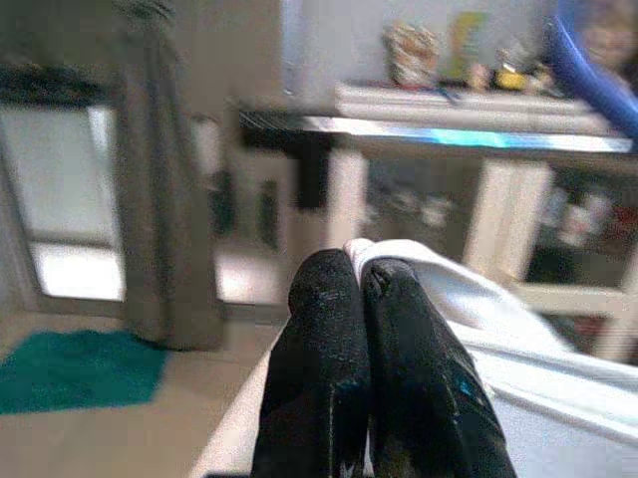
The estimated depth of the surface at 149,183 from the camera is 37.3in.
Between the surface at 505,215 and the surface at 128,80, the distance is 33.4in.
The photo places the surface at 128,80 at a depth of 34.3in.
The surface at 313,262 has a depth from the camera of 3.4in.
